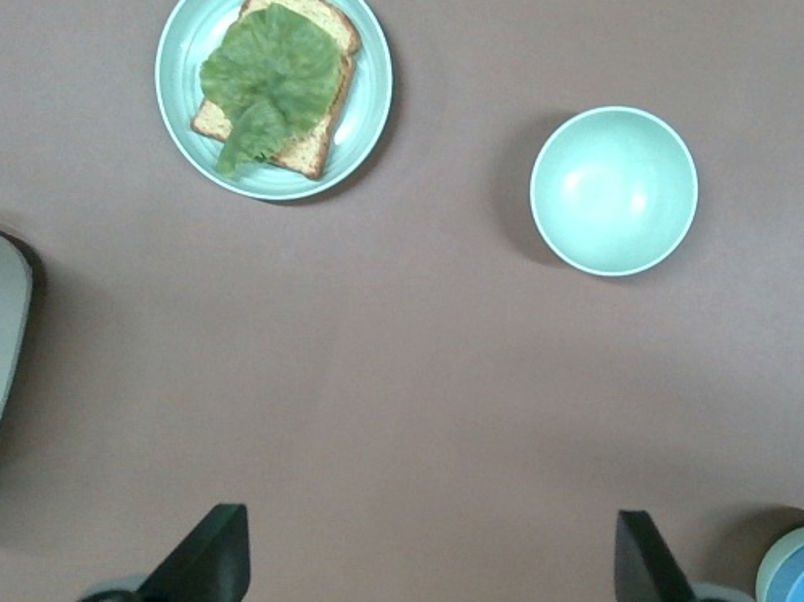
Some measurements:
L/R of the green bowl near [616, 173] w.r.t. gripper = Right
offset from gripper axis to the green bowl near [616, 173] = 13.5 cm to the right; 14.6 cm up
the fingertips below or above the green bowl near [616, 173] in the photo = Below
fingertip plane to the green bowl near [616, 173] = 39.5 cm
